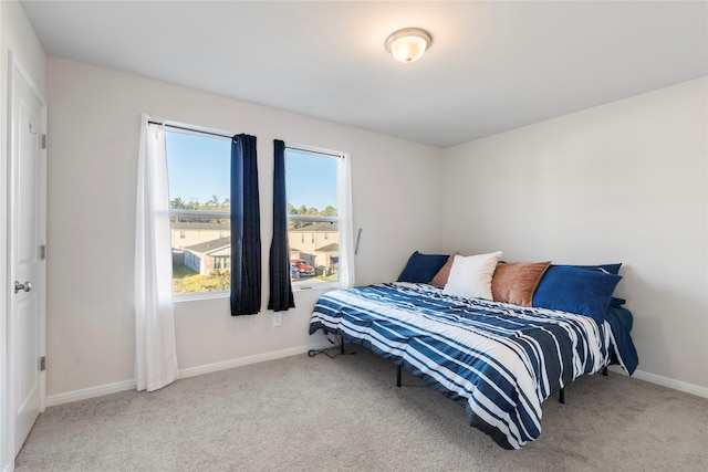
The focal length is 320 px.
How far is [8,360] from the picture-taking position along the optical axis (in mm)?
1536

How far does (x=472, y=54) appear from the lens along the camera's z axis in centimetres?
212

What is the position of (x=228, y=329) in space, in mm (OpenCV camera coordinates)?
(-1103, 826, 2840)

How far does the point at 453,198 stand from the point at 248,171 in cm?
263

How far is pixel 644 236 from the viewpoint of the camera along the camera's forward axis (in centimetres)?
265

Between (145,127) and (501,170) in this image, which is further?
(501,170)

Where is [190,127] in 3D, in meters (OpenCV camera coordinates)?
(-1.36, -0.90, 2.69)

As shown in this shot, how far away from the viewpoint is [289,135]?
3.14m

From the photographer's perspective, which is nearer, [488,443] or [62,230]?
[488,443]

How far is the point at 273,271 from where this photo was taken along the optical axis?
2988mm

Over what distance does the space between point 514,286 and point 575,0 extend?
2.01 meters

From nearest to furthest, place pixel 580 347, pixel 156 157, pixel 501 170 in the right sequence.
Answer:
1. pixel 580 347
2. pixel 156 157
3. pixel 501 170

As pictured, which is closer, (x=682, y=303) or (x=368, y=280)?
(x=682, y=303)

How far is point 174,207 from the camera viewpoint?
2.67 meters

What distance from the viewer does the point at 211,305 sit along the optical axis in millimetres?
2768

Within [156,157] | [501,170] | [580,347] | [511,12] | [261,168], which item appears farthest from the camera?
[501,170]

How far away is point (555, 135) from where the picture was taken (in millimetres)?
3211

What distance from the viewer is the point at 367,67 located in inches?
90.7

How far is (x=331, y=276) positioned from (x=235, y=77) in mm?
2096

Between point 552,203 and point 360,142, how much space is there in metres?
2.10

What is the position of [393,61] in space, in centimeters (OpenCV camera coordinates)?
(27, -120, 222)

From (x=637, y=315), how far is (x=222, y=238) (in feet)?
11.8

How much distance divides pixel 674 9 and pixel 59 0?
321cm
